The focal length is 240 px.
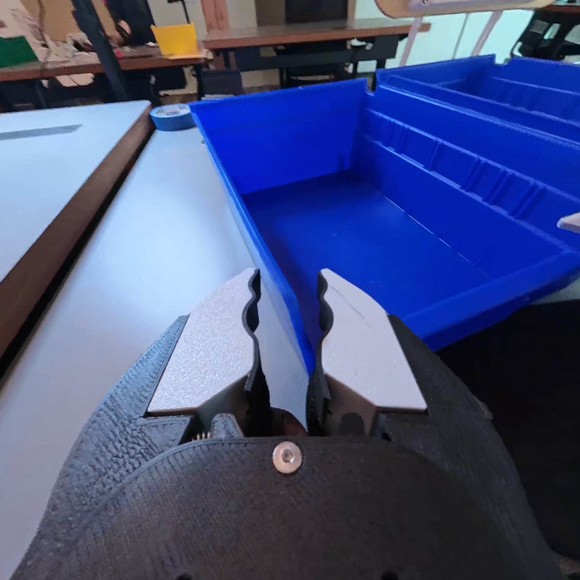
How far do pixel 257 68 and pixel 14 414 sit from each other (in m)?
1.817

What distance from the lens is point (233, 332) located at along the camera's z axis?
0.085 metres

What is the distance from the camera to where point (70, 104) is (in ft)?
5.285

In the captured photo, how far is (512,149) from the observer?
17.5cm

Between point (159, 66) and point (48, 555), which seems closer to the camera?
point (48, 555)

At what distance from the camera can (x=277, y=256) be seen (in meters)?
0.243

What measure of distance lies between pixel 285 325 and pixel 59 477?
14.0 cm

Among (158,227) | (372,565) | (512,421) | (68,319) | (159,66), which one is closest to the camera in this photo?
(372,565)

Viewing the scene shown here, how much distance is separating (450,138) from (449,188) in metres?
0.041

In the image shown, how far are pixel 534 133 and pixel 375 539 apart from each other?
0.243 meters

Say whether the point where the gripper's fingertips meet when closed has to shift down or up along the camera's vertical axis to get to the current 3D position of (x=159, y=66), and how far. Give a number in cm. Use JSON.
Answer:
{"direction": "up", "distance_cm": 114.3}

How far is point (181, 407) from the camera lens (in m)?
0.063

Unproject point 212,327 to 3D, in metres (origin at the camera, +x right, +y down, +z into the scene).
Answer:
(-0.028, 0.013, 0.088)

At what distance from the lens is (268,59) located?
4.520ft

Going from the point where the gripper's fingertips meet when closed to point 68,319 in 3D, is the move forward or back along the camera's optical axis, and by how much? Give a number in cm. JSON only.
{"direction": "forward", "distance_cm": 6.2}

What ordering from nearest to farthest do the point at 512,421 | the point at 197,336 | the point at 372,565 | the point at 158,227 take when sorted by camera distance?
1. the point at 372,565
2. the point at 197,336
3. the point at 512,421
4. the point at 158,227

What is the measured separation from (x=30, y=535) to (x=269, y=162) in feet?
1.161

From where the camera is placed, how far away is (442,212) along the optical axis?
23.7cm

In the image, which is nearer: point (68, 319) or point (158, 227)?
point (68, 319)

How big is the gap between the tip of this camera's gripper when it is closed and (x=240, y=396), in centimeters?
8.6

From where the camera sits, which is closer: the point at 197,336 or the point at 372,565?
the point at 372,565

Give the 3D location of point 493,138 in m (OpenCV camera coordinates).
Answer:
(0.154, -0.115, 0.185)

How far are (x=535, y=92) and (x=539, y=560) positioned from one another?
0.521 meters

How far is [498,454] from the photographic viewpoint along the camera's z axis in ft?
0.174

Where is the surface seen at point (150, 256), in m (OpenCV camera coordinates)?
(-0.145, -0.035, 0.254)

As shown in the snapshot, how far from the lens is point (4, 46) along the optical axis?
4.203ft

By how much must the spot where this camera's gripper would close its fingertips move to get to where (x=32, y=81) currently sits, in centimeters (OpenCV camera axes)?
(-136.4, -109.4, 114.6)
